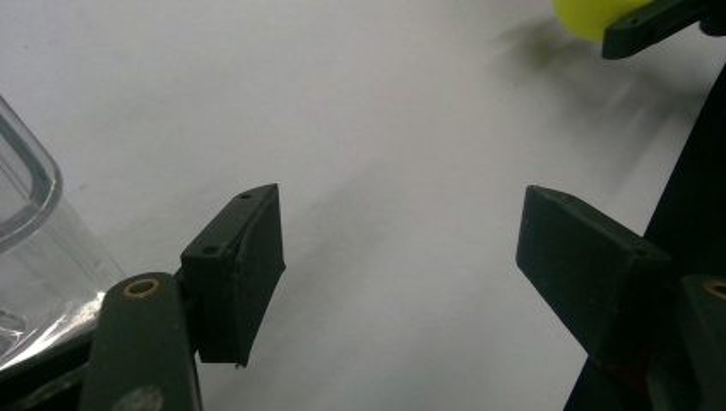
Question: camera to the spot at x=31, y=393 distance pls
[centimetres] A rough figure will do.
Answer: about 5 cm

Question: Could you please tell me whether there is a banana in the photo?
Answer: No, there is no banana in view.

Question: Is the tennis ball seen at x=593, y=16 further back in the scene than the spot at x=439, y=319? (yes/no)
Answer: yes

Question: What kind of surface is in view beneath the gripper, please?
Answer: A plain, pale whitish-grey surface

Question: How far is it from the spot at x=648, y=137 over to the tennis ball seen at x=593, y=16 in centimetres? A rough figure will do.
Answer: about 11 cm

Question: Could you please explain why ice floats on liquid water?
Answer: Ice floats because water expands as it freezes, which makes ice less dense than liquid water.

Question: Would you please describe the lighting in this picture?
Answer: The lighting is rather dim, with soft shadows falling across the scene.

